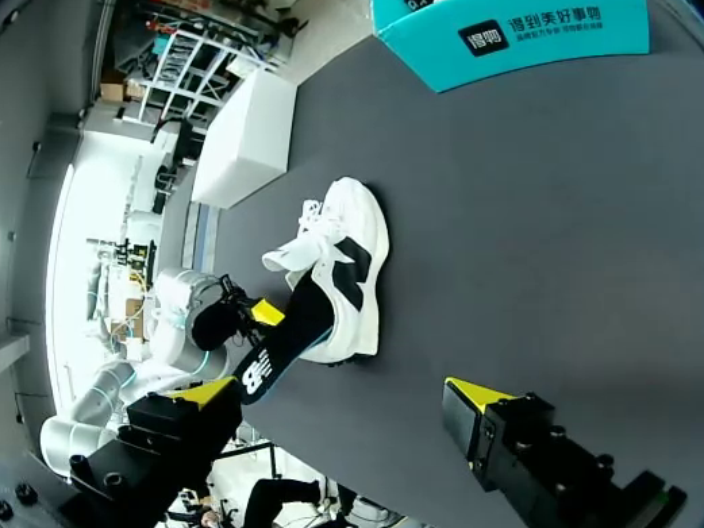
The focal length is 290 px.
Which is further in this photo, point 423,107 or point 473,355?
point 423,107

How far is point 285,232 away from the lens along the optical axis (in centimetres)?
63.5

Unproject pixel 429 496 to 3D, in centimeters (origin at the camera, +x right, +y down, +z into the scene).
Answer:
(12.0, 34.4, 30.7)

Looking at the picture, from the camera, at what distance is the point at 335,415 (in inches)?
18.16

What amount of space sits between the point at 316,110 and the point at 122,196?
451.6 cm

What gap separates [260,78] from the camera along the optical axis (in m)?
0.61

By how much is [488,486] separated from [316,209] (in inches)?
16.40

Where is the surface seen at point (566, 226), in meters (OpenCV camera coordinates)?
(0.245, -0.047, 0.254)

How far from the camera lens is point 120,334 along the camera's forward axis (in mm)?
3166

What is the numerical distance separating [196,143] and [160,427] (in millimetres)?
4142

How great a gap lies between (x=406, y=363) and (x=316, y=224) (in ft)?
0.78

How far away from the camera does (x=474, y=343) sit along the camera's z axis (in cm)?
31.8

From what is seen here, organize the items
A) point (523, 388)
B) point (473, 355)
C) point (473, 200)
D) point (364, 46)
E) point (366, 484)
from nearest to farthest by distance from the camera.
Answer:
1. point (523, 388)
2. point (473, 355)
3. point (473, 200)
4. point (366, 484)
5. point (364, 46)

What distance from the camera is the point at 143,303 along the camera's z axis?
11.436 feet

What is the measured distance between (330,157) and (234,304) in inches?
13.78

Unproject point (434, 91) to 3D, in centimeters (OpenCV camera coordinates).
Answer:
(13.5, -28.2, 38.7)

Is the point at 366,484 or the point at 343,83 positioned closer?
the point at 366,484

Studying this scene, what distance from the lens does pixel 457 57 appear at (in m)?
0.30

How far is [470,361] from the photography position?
0.32 metres

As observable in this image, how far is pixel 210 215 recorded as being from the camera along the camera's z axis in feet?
3.56

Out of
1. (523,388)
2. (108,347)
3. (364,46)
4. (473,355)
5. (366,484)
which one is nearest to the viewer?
(523,388)

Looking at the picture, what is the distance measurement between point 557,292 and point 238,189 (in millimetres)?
781

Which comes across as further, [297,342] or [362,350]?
[362,350]
